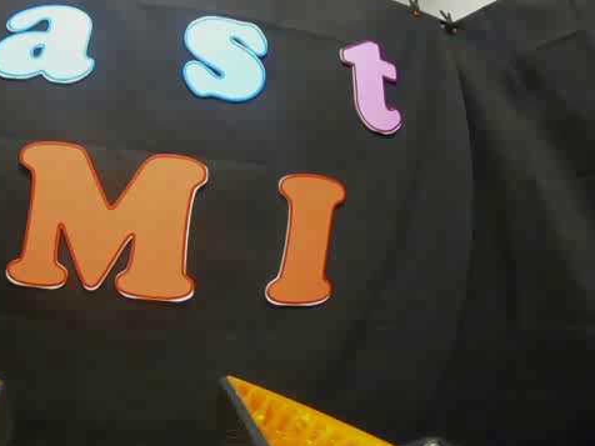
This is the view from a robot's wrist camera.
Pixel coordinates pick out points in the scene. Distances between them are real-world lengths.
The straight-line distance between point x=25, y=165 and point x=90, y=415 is 60.4 centimetres.
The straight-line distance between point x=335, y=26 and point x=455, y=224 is 70.0 centimetres.
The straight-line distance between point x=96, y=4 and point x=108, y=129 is 37.4 centimetres.
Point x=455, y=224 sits 115.4 centimetres from the camera.
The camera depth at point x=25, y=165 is 64.1 centimetres.
